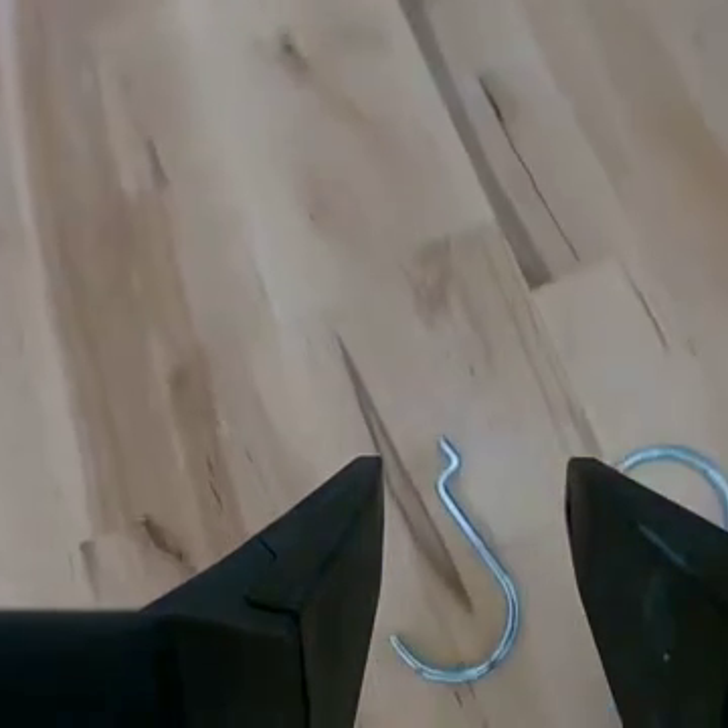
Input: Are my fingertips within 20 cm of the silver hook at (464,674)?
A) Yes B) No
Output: A) Yes
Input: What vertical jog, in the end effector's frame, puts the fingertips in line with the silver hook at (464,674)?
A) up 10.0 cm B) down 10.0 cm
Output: B) down 10.0 cm
